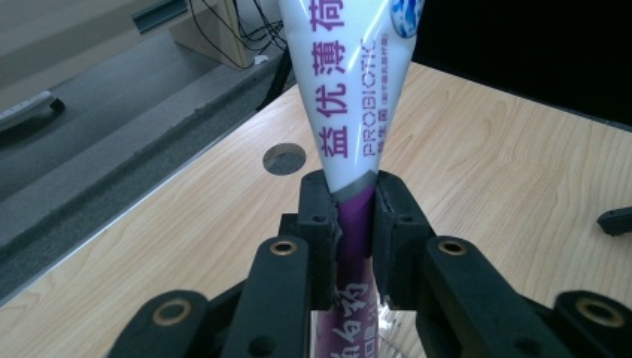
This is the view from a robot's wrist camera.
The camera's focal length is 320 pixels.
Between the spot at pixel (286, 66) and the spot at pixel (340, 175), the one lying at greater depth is the spot at pixel (286, 66).
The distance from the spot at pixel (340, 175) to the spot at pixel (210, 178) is twenty-nine centimetres.
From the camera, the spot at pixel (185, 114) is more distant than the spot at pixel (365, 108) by one hundred twenty-seven centimetres.
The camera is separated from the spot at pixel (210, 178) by thirty-five centimetres.
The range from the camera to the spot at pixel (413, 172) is thirty-four centimetres.
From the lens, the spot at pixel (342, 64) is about eight centimetres away.
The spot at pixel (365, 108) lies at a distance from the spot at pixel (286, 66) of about one hundred thirty-one centimetres.
